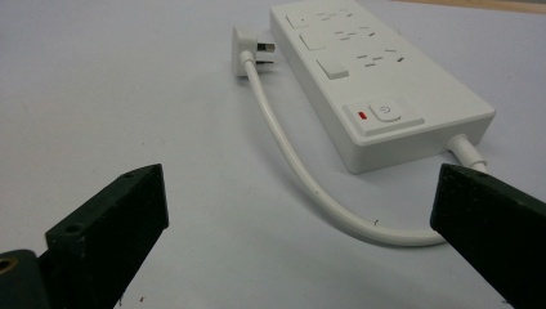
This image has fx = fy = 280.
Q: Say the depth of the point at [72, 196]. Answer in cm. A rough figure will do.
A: 17 centimetres.
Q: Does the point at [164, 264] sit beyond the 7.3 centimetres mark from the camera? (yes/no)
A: Yes.
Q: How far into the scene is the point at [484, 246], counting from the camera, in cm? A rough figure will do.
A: 8 centimetres.
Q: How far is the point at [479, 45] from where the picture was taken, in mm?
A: 251 millimetres.
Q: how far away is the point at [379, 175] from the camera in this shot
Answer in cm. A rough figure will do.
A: 16 centimetres.
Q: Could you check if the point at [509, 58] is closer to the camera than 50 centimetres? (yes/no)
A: Yes.
